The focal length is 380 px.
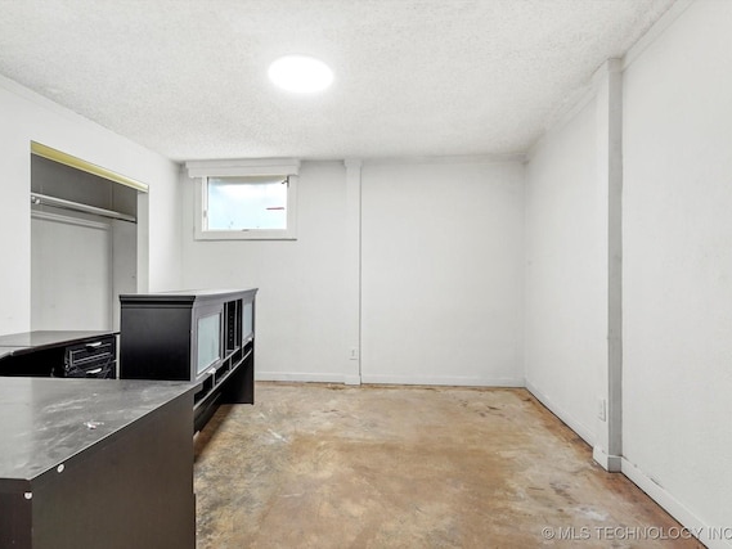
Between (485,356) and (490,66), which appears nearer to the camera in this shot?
(490,66)

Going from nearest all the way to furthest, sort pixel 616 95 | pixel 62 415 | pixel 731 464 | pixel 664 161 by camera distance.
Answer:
pixel 62 415
pixel 731 464
pixel 664 161
pixel 616 95

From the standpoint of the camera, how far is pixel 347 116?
10.6 ft

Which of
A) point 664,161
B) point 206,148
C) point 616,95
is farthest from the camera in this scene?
point 206,148

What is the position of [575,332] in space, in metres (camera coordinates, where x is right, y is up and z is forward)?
(1.65, -0.46, 3.03)

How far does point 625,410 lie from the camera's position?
2340 mm

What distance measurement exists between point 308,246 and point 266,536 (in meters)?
3.20

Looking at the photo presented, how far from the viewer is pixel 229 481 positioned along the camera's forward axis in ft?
7.54

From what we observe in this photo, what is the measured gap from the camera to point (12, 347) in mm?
2123

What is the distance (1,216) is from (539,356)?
453cm

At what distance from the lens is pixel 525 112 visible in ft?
10.4

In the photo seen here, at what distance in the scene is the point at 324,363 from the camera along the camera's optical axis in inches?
179

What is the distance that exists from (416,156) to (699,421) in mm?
3404

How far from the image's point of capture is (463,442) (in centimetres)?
287

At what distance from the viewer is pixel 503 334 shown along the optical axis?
14.3 feet

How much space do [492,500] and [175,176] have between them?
4568 millimetres

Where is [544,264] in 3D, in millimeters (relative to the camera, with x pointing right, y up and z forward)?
(1730, 100, 3718)

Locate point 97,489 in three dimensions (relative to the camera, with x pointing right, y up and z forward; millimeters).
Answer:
(-598, -478, 850)

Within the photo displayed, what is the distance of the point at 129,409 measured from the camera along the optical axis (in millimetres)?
1074

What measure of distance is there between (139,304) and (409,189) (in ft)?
10.3

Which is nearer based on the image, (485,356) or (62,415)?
(62,415)

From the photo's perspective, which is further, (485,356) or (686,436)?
(485,356)

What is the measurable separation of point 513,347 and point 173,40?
13.5ft
